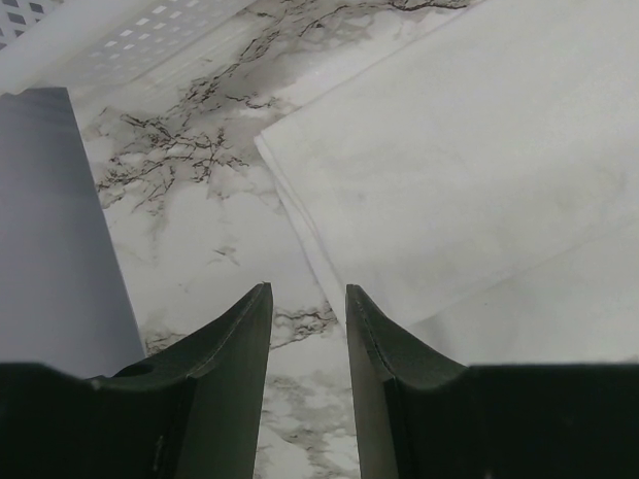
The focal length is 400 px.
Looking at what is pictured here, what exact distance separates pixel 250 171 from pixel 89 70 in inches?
3.87

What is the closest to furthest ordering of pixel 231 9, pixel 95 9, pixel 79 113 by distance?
1. pixel 95 9
2. pixel 231 9
3. pixel 79 113

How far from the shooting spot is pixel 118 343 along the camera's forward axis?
0.994 ft

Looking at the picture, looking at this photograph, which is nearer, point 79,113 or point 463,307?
point 463,307

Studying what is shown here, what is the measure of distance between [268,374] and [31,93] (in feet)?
0.870

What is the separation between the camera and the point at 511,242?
0.659 feet

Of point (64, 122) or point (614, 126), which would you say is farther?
point (64, 122)

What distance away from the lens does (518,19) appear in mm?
191

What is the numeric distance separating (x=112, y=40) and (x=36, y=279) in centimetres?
17.1

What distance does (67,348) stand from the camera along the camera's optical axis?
0.274 meters

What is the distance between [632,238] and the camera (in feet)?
0.607

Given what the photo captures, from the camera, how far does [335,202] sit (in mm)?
228

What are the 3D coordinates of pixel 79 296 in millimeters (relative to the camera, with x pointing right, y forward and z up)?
(-175, 294, -42)

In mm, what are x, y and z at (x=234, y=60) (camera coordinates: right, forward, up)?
(-50, 240, 107)

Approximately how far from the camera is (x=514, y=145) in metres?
0.196

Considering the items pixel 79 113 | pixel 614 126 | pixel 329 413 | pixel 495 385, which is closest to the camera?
pixel 495 385

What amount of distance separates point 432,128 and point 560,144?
0.060 meters

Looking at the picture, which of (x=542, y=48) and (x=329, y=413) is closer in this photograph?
(x=542, y=48)

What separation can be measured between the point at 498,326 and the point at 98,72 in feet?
0.834

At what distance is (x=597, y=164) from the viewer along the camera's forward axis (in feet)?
0.611

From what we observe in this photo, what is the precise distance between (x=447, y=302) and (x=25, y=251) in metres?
0.271

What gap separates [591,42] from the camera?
0.183 meters

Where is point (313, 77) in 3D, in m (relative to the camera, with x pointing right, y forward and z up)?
(-0.003, 0.226, 0.091)
